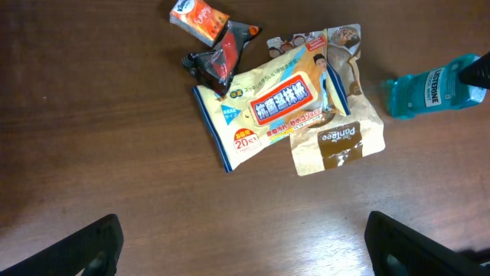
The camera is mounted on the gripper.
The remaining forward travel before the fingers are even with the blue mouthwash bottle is 0.295 m.
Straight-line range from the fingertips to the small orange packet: 0.342 m.
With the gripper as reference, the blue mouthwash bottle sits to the right.
